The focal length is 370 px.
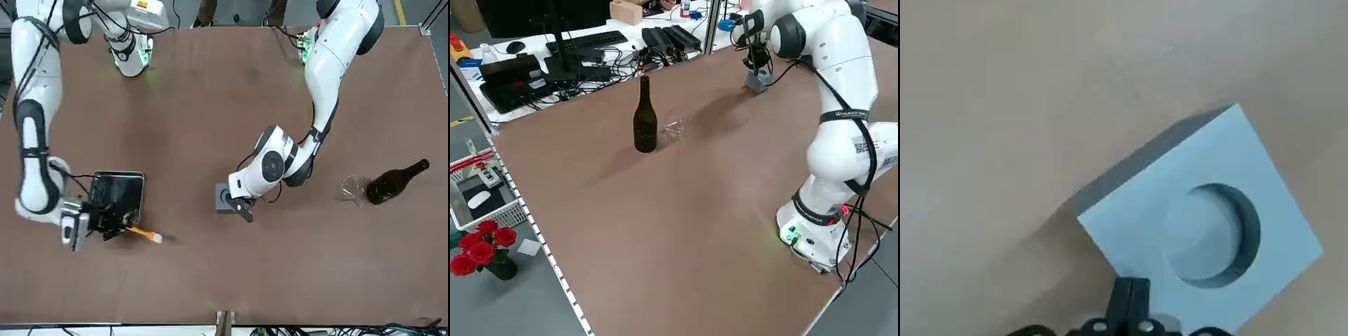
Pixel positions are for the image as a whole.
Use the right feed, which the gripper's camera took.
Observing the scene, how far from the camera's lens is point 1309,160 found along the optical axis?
0.854ft

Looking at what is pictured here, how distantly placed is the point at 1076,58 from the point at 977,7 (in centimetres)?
6.2

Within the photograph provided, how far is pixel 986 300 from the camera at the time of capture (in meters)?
0.23

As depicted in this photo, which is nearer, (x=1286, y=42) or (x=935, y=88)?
(x=935, y=88)

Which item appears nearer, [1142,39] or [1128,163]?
[1128,163]

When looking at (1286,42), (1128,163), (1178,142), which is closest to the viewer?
(1178,142)

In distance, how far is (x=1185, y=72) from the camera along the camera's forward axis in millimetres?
243

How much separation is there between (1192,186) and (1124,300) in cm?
6.0

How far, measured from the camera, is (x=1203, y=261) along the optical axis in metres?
0.18

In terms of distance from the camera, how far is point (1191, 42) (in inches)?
9.56

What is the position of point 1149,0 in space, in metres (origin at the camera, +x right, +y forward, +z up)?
(0.017, 0.237, 0.108)

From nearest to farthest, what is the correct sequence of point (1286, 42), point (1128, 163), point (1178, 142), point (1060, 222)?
1. point (1178, 142)
2. point (1128, 163)
3. point (1060, 222)
4. point (1286, 42)

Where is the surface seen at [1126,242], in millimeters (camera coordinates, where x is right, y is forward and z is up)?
(1, 158, -32)

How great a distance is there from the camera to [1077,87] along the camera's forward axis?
0.23 m

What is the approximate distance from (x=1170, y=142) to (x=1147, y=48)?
0.09 metres

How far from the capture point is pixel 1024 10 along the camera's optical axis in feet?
0.74

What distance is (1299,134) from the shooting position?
25.8 cm

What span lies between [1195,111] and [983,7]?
0.14 meters

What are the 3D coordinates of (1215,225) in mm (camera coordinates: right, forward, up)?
(46, 179, -29)

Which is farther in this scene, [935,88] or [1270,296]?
[935,88]

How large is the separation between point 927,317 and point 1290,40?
0.979 ft

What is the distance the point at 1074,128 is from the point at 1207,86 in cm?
9.3

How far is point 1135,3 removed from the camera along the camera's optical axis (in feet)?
0.77
